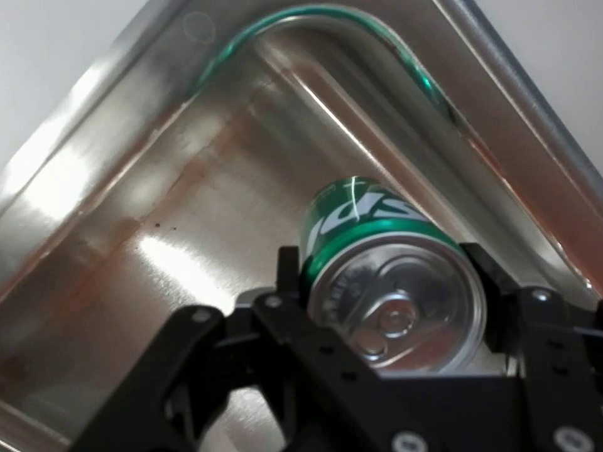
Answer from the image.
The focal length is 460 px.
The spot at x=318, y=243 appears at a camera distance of 15.9 centimetres.
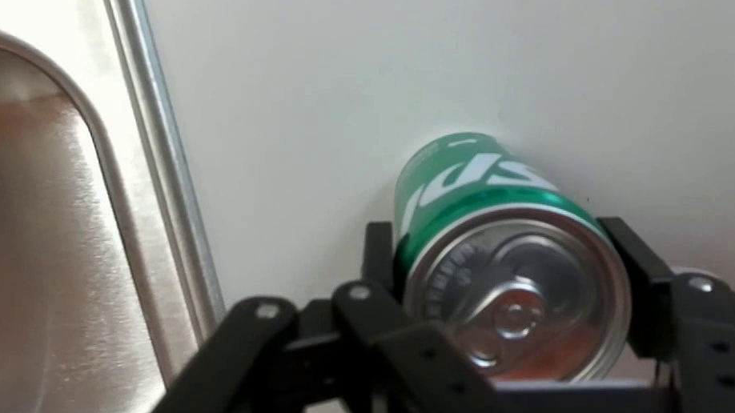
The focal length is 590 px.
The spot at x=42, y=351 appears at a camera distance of 26.6 centimetres.
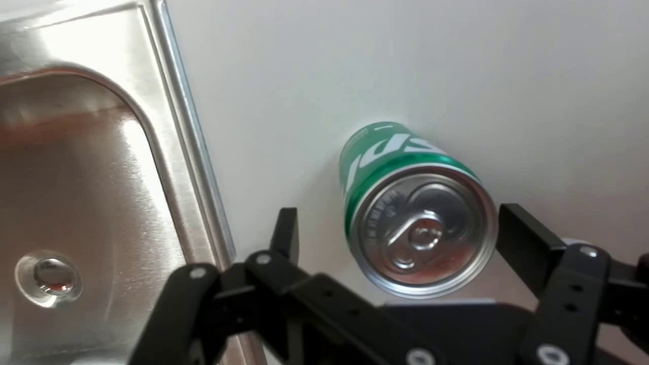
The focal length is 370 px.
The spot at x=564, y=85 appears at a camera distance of 22.7 centimetres.
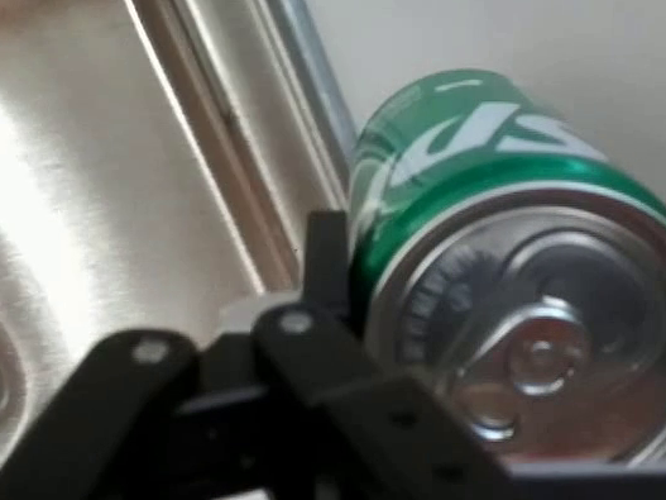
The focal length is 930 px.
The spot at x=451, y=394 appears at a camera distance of 15.3 centimetres.
